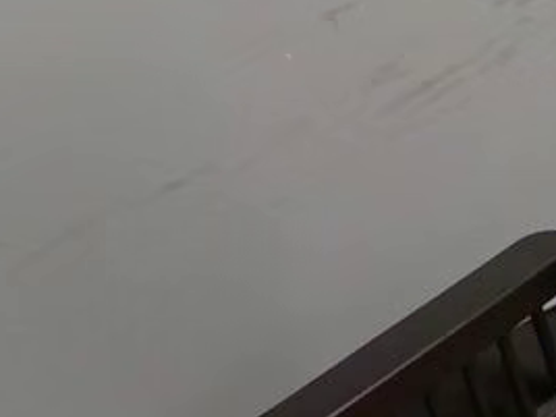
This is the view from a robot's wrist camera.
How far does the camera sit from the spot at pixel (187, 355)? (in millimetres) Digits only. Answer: 438
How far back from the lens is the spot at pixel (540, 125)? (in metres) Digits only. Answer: 0.521
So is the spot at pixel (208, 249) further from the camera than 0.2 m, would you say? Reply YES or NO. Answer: YES.
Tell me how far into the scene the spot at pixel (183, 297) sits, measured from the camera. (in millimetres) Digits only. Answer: 429
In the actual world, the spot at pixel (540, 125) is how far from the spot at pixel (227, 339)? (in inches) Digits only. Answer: 9.3
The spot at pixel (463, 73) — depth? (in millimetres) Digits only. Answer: 484
